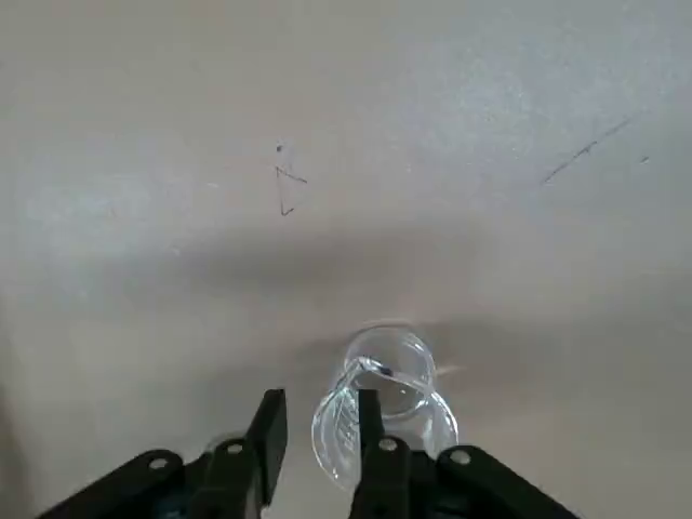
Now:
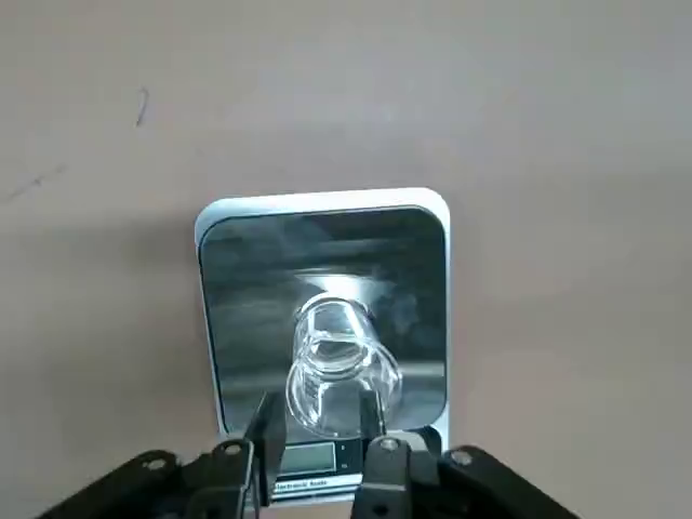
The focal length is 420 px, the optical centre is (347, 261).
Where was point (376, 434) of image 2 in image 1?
on the gripper
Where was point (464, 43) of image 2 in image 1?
out of view
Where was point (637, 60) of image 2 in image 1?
out of view
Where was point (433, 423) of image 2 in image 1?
out of view
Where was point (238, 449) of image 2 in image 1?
on the gripper
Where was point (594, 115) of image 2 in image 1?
out of view
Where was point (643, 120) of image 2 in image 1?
out of view
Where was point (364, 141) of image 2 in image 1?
out of view
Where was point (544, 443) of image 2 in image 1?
out of view
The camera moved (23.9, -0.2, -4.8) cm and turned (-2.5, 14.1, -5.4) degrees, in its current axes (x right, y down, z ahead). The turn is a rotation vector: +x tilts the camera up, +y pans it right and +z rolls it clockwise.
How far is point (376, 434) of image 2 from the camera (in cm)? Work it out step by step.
Match in image 1: it moves with the camera, so can't triangulate
Estimated depth: about 11.7 cm
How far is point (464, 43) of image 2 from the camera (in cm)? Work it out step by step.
Match in image 1: out of view, so can't triangulate
Estimated depth: about 24.7 cm
